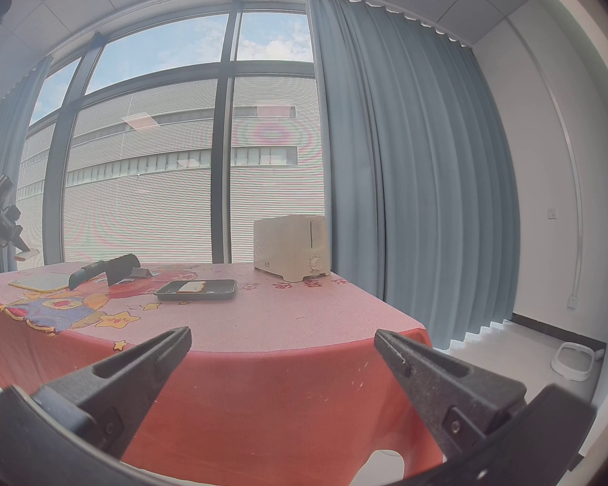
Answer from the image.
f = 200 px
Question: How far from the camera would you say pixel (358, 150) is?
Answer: 88 cm.

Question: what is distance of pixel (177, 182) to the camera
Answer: 99 cm.

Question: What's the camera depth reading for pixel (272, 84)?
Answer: 102 cm.

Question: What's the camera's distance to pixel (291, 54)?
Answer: 102 cm.

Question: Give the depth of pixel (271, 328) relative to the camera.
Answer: 24 cm.

